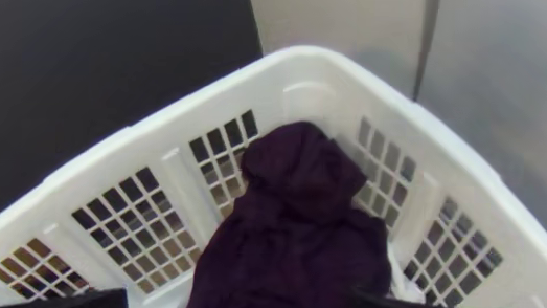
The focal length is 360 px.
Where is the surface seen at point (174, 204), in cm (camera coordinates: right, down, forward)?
(-11.4, 5.7, 40.2)

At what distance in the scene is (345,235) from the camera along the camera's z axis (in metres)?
0.407

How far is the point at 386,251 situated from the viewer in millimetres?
390

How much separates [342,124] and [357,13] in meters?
0.334

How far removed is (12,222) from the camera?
0.288 m

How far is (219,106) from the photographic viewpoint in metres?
0.368

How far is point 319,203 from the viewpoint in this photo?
1.295ft

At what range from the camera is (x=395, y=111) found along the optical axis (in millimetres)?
317

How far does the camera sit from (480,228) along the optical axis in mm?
267

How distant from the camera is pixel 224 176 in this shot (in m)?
0.429

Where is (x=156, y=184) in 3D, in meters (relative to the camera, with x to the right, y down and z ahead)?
(-0.136, 0.034, 0.404)

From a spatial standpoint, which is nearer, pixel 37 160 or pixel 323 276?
pixel 323 276

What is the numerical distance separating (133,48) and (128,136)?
54.8 cm

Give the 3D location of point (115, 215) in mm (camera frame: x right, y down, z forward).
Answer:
(-170, 63, 359)

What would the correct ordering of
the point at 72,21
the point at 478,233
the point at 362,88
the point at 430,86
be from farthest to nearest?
the point at 72,21 > the point at 430,86 > the point at 362,88 > the point at 478,233

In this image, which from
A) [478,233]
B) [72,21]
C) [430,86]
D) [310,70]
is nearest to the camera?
[478,233]

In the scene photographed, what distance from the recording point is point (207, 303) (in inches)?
15.45

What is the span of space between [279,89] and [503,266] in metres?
0.288

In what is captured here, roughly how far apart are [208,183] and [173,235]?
0.078 m

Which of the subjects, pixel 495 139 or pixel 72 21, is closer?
pixel 495 139

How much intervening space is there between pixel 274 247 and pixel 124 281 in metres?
0.203

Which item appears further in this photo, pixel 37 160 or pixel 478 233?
pixel 37 160

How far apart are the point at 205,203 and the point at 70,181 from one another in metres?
0.169
